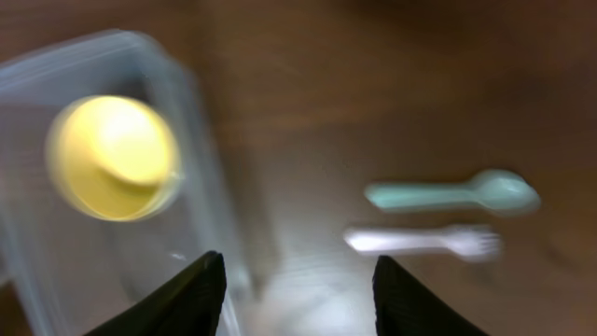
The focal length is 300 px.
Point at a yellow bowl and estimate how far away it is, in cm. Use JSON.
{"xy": [113, 155], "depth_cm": 31.6}
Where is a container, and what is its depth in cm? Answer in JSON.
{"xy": [88, 262], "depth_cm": 37.5}
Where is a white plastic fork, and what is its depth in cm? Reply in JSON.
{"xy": [469, 241], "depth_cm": 33.0}
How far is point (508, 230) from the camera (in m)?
0.325
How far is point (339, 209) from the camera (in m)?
0.338
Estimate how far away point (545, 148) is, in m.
0.310
